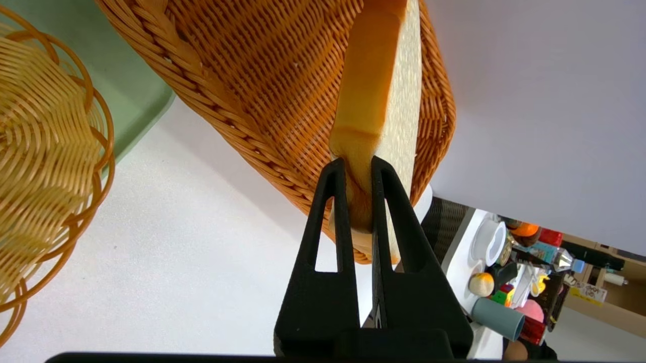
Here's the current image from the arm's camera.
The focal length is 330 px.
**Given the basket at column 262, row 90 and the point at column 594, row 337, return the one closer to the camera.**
basket at column 262, row 90

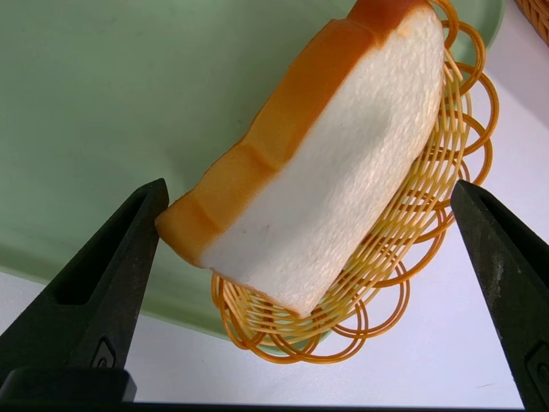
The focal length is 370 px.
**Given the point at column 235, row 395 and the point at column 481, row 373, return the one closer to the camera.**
point at column 235, row 395

